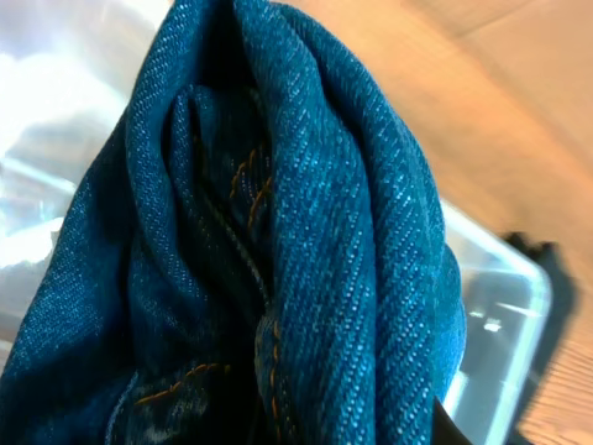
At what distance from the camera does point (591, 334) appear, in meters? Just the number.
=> 0.604
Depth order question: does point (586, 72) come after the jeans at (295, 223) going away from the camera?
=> yes
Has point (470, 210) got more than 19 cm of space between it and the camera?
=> yes
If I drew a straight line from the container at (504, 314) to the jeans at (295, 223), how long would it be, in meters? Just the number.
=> 0.300
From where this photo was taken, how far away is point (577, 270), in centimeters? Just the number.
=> 57.7
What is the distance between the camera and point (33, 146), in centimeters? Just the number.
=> 27.1
